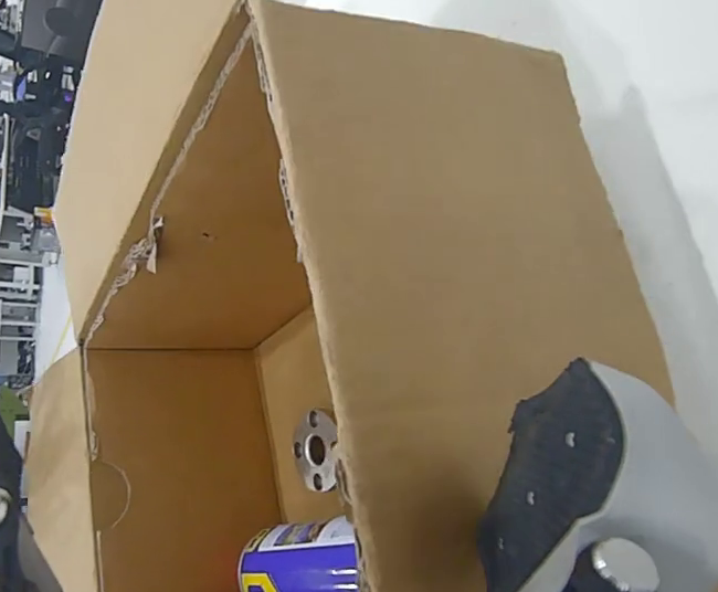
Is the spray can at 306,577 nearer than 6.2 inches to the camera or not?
No
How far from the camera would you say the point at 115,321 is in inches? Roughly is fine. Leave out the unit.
14
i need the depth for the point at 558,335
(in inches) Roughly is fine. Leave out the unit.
7
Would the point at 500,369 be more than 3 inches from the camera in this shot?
Yes
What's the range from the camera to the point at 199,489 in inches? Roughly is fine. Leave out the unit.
15
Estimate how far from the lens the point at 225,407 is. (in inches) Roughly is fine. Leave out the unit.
17
